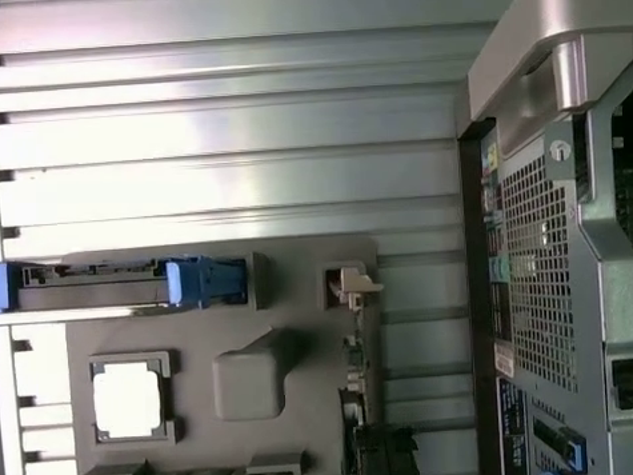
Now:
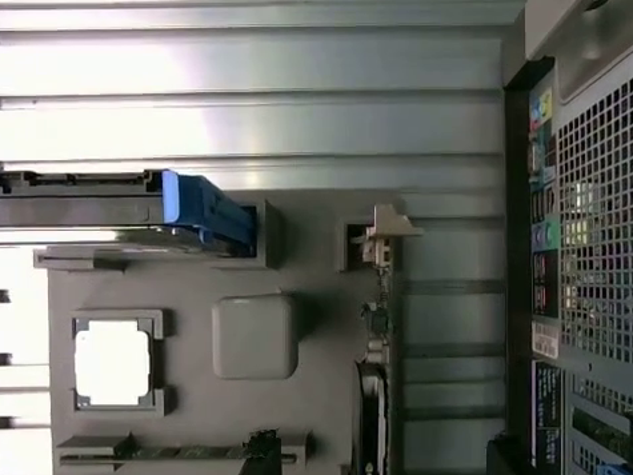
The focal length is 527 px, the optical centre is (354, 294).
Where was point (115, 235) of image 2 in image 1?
[130, 311]
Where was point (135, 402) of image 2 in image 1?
[149, 433]
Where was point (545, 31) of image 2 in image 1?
[484, 100]
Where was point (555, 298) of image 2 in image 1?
[508, 324]
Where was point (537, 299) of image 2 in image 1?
[496, 324]
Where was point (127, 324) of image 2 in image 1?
[138, 366]
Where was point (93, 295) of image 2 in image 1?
[106, 340]
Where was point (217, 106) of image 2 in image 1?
[208, 166]
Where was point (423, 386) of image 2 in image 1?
[402, 403]
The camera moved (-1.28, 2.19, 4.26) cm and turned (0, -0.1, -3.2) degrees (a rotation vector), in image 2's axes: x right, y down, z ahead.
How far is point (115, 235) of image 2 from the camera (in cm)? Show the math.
In image 1: (130, 311)
Lens distortion: small
With the camera's turn undone = (130, 311) rotated by (0, 0.1, 3.2) degrees = (130, 298)
Disparity in y = 298 - 235 = 63 px
Pixels from centre = 298 - 294 = 4 px
Depth = (focal length * move down - pixels from centre * move ahead) / disparity = (527 * 2.19 - 4 * 4.26) / 63 = (1154.13 - 17.04) / 63 = 1137.09 / 63 = 18.0 cm
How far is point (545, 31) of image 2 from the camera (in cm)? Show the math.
In image 1: (484, 100)
Lens distortion: small
With the camera's turn undone = (484, 100) rotated by (0, 0.1, 3.2) degrees = (496, 108)
Disparity in y = 108 - 31 = 77 px
Pixels from centre = 108 - 294 = -186 px
Depth = (focal length * move down - pixels from centre * move ahead) / disparity = (527 * 2.19 - (-186) * 4.26) / 77 = (1154.13 - (-792.36)) / 77 = 1946.49 / 77 = 25.3 cm
